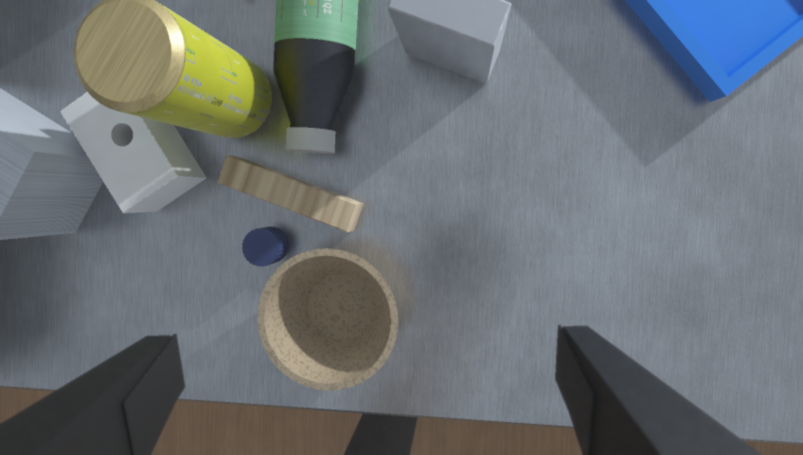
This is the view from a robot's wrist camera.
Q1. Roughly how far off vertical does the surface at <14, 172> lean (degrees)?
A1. 90 deg.

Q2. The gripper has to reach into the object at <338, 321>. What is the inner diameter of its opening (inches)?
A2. 3.0 in.

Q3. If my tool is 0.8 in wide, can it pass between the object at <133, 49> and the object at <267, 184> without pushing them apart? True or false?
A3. False.

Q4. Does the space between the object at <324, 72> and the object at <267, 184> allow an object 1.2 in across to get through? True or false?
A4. False.

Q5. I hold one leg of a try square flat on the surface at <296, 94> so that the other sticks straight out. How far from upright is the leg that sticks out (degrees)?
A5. 26 deg.

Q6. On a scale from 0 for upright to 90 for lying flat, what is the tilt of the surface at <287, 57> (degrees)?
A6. 64 deg.

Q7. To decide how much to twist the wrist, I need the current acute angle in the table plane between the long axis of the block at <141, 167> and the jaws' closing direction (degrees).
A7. 59 deg.

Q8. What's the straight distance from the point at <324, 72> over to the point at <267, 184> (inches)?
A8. 3.1 in.

